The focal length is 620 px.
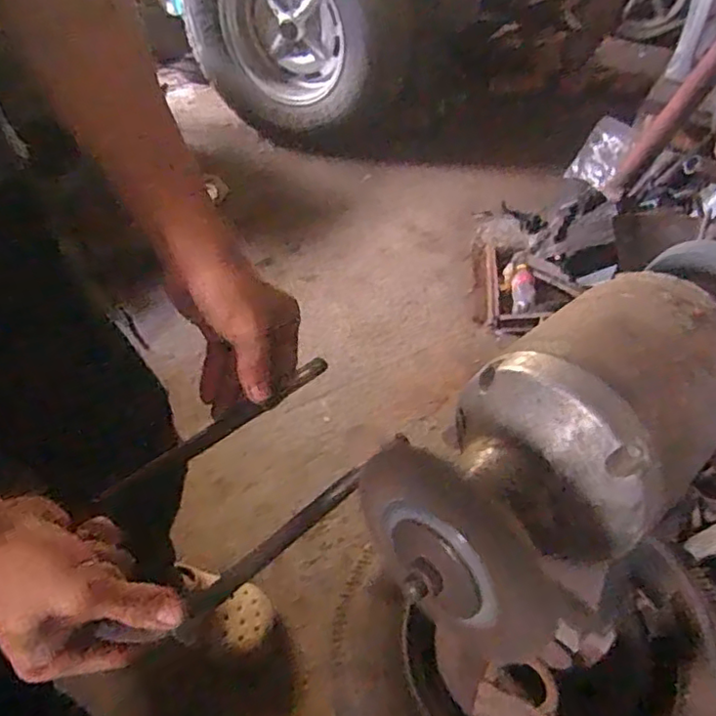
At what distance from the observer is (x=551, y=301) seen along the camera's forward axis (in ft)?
4.713

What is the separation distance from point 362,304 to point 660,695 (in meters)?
1.041

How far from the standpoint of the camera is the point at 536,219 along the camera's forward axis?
5.946 ft

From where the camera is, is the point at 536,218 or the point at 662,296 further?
the point at 536,218

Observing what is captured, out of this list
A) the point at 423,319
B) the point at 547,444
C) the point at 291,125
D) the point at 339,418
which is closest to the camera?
the point at 547,444

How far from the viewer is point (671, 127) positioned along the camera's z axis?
1664 millimetres

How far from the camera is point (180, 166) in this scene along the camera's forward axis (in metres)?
0.390

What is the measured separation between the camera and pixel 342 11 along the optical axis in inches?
77.88

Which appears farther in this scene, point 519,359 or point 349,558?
point 349,558

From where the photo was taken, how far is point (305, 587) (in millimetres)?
969

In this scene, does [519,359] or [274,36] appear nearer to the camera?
[519,359]

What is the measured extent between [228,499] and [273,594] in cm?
19.4

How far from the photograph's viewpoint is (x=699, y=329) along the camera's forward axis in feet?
1.344

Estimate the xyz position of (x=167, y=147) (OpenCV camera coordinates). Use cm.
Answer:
(-11.0, -12.4, 38.6)

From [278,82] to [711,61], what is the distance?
1417 mm

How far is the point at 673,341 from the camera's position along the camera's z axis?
1.292ft

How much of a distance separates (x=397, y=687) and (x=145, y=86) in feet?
2.149

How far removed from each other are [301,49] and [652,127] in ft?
3.892

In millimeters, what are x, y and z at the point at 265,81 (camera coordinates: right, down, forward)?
(-315, -982, 2281)

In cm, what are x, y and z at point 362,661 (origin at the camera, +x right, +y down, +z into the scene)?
(0.9, 36.1, 72.8)

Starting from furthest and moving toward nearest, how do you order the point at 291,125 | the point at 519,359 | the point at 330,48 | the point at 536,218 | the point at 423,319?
the point at 291,125 > the point at 330,48 > the point at 536,218 > the point at 423,319 > the point at 519,359

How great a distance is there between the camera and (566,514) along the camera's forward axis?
1.205 feet

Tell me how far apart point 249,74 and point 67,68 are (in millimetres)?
2106
